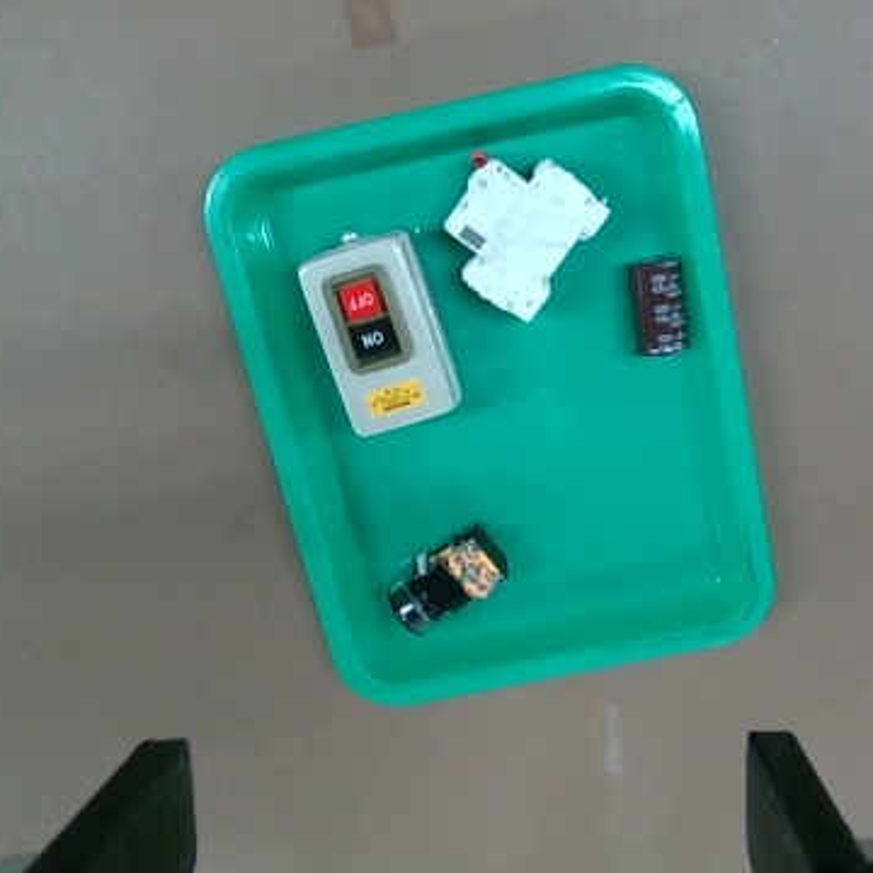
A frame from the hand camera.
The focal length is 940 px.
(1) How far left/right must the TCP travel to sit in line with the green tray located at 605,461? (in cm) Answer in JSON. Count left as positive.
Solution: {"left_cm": -5.1}
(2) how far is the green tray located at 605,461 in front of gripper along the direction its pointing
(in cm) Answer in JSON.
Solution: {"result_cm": 38.9}
